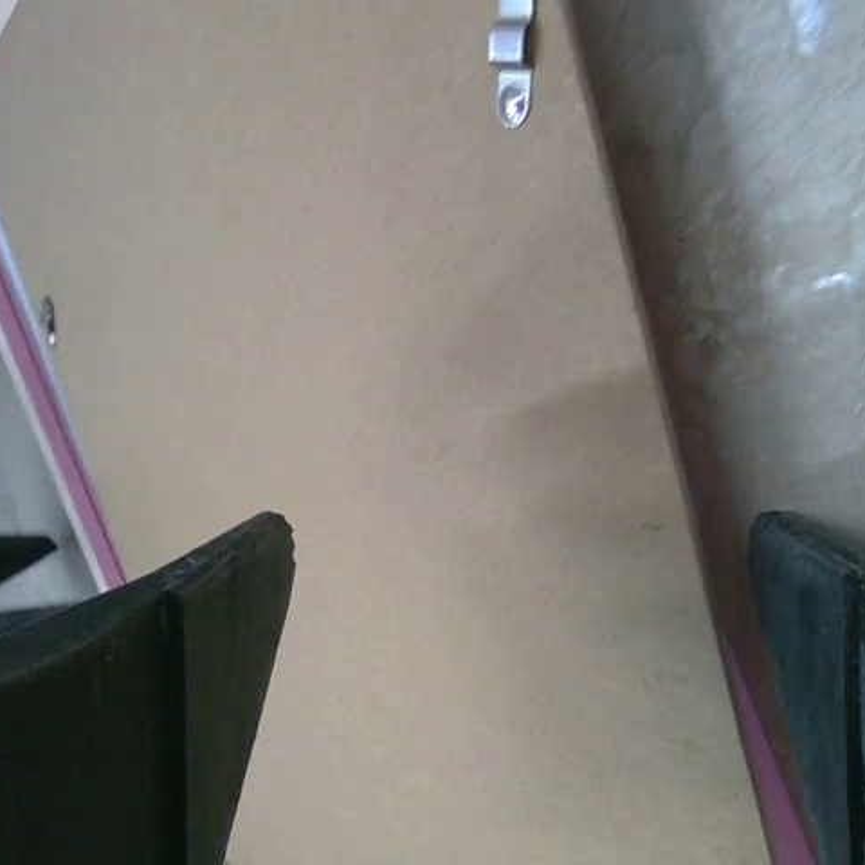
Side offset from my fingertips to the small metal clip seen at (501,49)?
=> left: 3 millimeters
